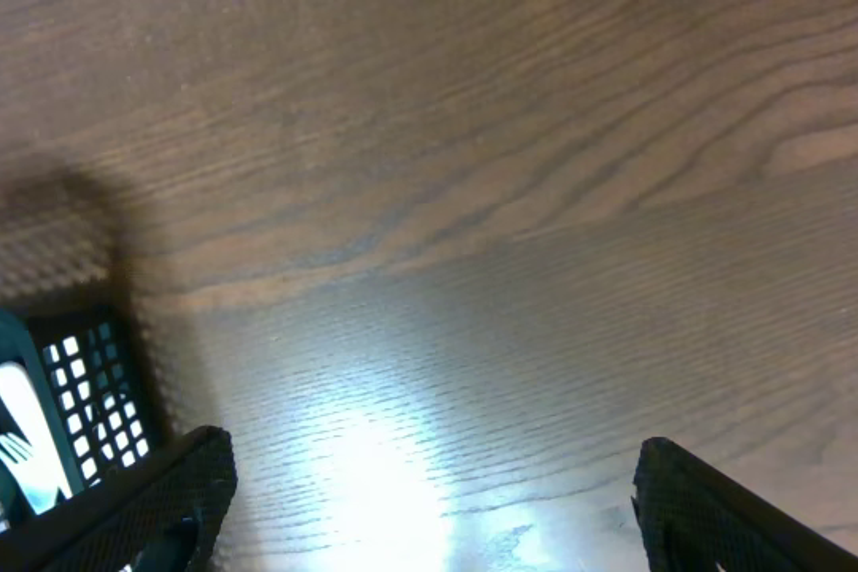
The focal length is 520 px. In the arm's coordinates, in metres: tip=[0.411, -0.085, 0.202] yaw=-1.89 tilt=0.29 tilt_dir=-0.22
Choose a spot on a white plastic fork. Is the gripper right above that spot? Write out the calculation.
White plastic fork: pixel (27, 467)
Spot straight below the gripper: (443, 292)
Offset right in the picture ≈ -0.264 m
Offset up in the picture ≈ -0.116 m
Picture right, in the arm's axes = (cos(yaw), sin(yaw)) = (cos(-1.89), sin(-1.89)) = (-0.314, -0.949)
Picture up, in the arm's axes = (-sin(yaw), cos(yaw)) = (0.949, -0.314)
Move = offset right · picture right + offset up · picture up = -0.264 · (-0.314, -0.949) + (-0.116) · (0.949, -0.314) = (-0.027, 0.287) m
Target = tip + move = (0.411, -0.085) + (-0.027, 0.287) = (0.384, 0.202) m
Distance to move = √((-0.027)² + 0.287²) = 0.288 m
Lined up (within 0.02 m)? 0.288 ≥ 0.02, so no
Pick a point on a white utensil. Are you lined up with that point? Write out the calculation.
White utensil: pixel (13, 383)
Spot straight below the gripper: (443, 292)
Offset right in the picture ≈ -0.268 m
Offset up in the picture ≈ -0.060 m
Picture right, in the arm's axes = (cos(yaw), sin(yaw)) = (cos(-1.89), sin(-1.89)) = (-0.314, -0.949)
Picture up, in the arm's axes = (-sin(yaw), cos(yaw)) = (0.949, -0.314)
Move = offset right · picture right + offset up · picture up = -0.268 · (-0.314, -0.949) + (-0.060) · (0.949, -0.314) = (0.027, 0.273) m
Target = tip + move = (0.411, -0.085) + (0.027, 0.273) = (0.438, 0.188) m
Distance to move = √(0.027² + 0.273²) = 0.274 m
Lined up (within 0.02 m)? 0.274 ≥ 0.02, so no
